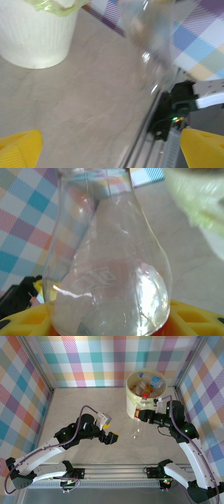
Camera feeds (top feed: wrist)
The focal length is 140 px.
Find the left/right offset of the thin liner at 63,9 relative to the tips of the gripper. Give it in centimetres. Approximately 10.0 cm to the left.
